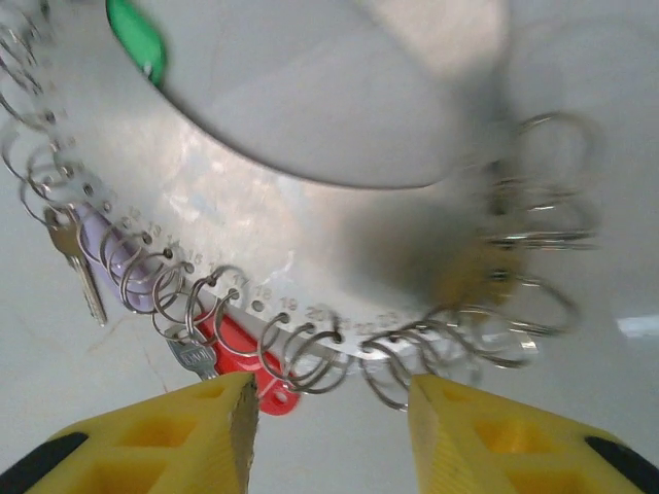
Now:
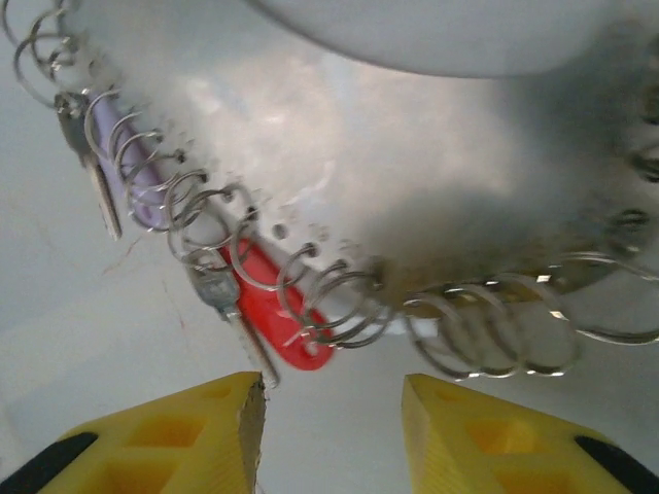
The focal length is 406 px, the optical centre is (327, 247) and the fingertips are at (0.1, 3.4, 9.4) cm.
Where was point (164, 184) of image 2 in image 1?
[149, 276]
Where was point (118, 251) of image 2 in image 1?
[102, 333]
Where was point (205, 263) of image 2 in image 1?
[184, 337]
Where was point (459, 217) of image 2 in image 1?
[391, 284]
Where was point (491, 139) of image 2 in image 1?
[403, 230]
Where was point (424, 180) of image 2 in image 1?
[361, 261]
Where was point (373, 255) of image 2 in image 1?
[332, 317]
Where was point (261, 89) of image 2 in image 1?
[231, 201]
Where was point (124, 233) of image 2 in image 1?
[109, 319]
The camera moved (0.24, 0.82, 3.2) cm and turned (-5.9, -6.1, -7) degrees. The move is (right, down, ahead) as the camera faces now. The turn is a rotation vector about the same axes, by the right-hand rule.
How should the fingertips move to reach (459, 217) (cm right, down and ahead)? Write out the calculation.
Same point in image 1: (391, 284)
Lens distortion: small
Corrected for the turn = (391, 284) rotated by (5.9, 6.1, 7) degrees = (433, 253)
Parallax in y = 253 - 217 = 36 px
Pixels from centre = 253 - 247 = 6 px
Depth = (focal length * move down - pixels from centre * move ahead) / parallax = (406 * 0.82 - 6 * 3.2) / 36 = (332.92 - 19.2) / 36 = 313.72 / 36 = 8.7 cm
Right of the camera = (x - centre x) * depth / focal length = (459 - 327) * 8.7 / 406 = 2.8 cm
Down from the camera = (y - centre y) * depth / focal length = (217 - 247) * 8.7 / 406 = -0.6 cm
From the fingertips = (right, down, depth) - fingertips = (2.8, -0.6, 8.7) - (0.1, 3.4, 9.4) = (2.7, -4.0, -0.7) cm
Between the fingers? no
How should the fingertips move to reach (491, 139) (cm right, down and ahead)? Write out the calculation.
Same point in image 1: (403, 230)
Lens distortion: small
Corrected for the turn = (403, 230) rotated by (5.9, 6.1, 7) degrees = (454, 199)
Parallax in y = 199 - 139 = 60 px
Pixels from centre = 199 - 247 = -48 px
Depth = (focal length * move down - pixels from centre * move ahead) / parallax = (406 * 0.82 - (-48) * 3.2) / 60 = (332.92 - (-153.6)) / 60 = 486.52 / 60 = 8.1 cm
Right of the camera = (x - centre x) * depth / focal length = (491 - 327) * 8.1 / 406 = 3.3 cm
Down from the camera = (y - centre y) * depth / focal length = (139 - 247) * 8.1 / 406 = -2.2 cm
From the fingertips = (right, down, depth) - fingertips = (3.3, -2.2, 8.1) - (0.1, 3.4, 9.4) = (3.2, -5.6, -1.3) cm
Between the fingers? no
